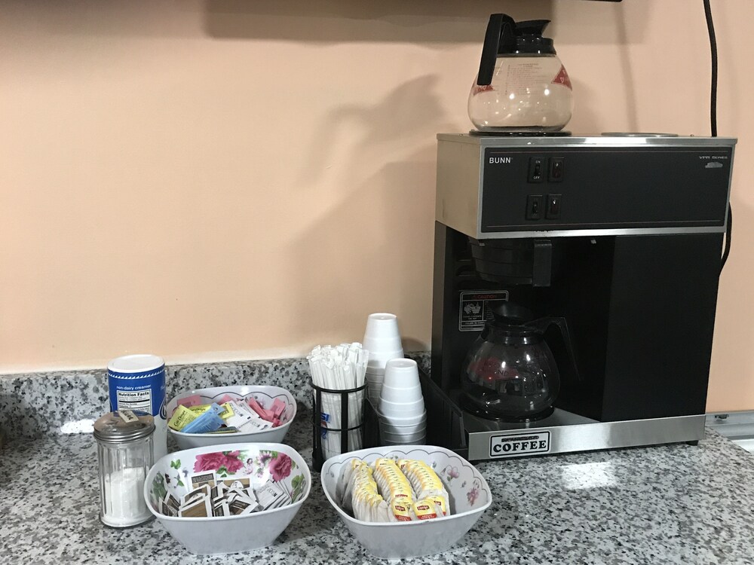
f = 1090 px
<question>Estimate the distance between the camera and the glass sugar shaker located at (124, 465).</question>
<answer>Approx. 1.41 m</answer>
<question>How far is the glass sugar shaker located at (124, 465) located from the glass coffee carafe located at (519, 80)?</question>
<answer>Approx. 0.77 m</answer>
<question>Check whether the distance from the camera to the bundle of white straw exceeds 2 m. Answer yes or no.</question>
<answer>No</answer>
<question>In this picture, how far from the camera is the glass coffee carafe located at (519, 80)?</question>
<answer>Approx. 1.57 m</answer>
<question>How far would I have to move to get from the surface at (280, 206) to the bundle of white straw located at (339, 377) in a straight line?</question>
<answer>Approx. 0.33 m</answer>
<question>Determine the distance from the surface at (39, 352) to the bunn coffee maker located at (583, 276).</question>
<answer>Approx. 0.84 m</answer>
